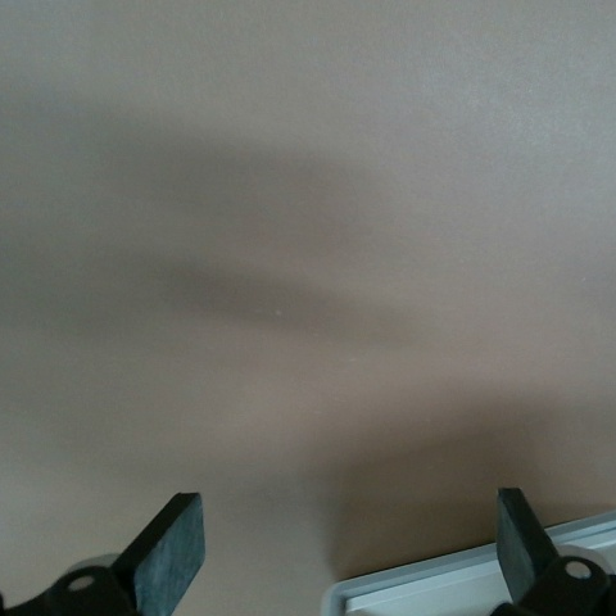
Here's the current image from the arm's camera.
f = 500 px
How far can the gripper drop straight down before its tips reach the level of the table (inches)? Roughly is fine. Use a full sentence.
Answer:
The tool tip's height over the table is 8 inches.
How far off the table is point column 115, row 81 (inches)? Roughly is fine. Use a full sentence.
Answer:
Measured up from the table, point column 115, row 81 is at 0 inches.
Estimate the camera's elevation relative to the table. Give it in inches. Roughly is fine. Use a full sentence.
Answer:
The camera is 13 inches above the table.
